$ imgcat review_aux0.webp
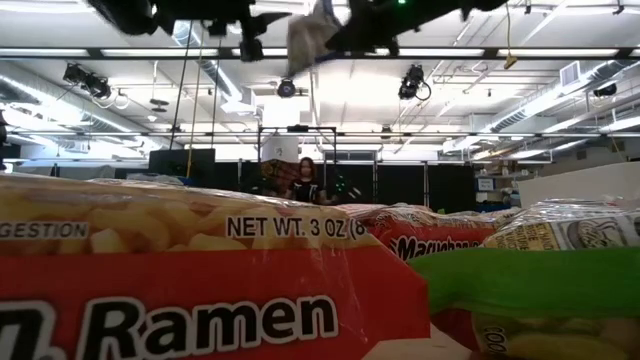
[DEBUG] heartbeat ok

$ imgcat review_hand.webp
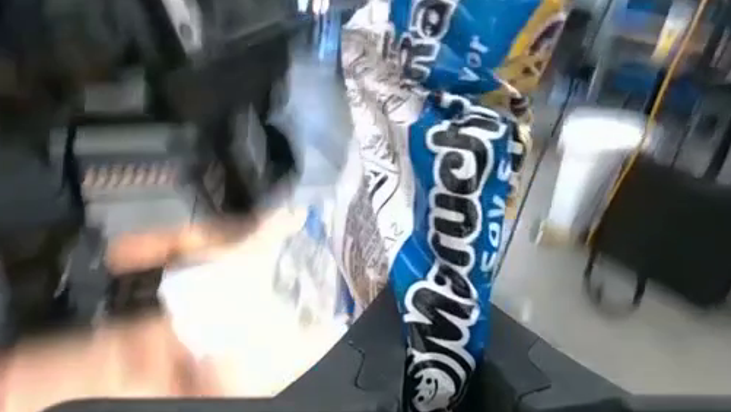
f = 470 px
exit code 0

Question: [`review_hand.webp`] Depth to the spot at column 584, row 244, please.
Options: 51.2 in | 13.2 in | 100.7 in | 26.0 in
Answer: 100.7 in

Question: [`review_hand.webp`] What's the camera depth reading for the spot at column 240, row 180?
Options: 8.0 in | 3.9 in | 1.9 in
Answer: 8.0 in

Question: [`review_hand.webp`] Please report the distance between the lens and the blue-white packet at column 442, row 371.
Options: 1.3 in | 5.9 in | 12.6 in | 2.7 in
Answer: 2.7 in

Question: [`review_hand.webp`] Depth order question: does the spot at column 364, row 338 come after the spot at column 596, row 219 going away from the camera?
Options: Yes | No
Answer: No

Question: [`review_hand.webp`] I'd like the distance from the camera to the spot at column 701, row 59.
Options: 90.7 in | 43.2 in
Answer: 90.7 in

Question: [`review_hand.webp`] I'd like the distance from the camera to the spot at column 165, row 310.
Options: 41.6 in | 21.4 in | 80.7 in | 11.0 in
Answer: 21.4 in

